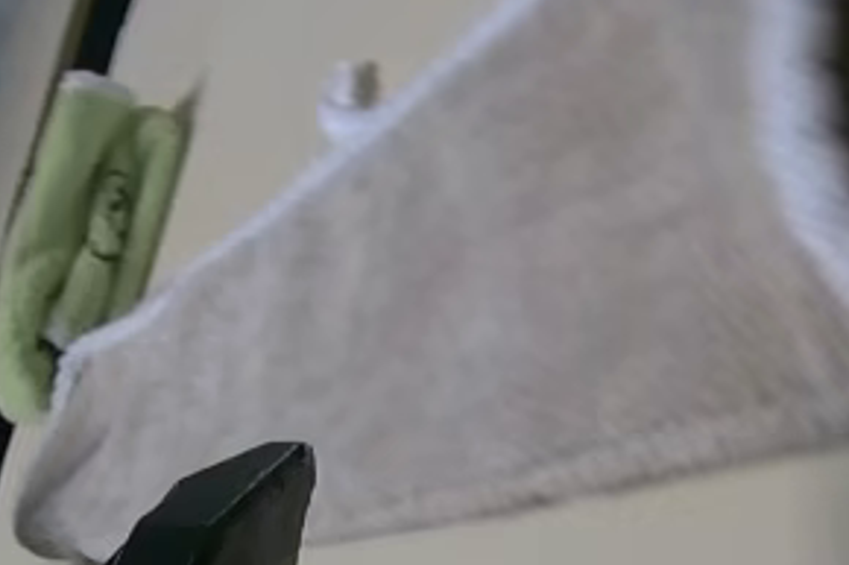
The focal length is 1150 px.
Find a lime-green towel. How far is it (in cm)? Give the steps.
Position in the image: (98, 197)
Endpoints: (24, 420), (131, 92)
Apparent size = √((131 - 24)² + (420 - 92)²) = 345 px
Actual size ≈ 17.7 cm
Distance = focal length × actual size / apparent size = 1150 × 17.7 / 345 = 59.0 cm
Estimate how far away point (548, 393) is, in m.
0.23
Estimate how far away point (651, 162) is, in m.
0.21
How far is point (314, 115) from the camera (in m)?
0.42
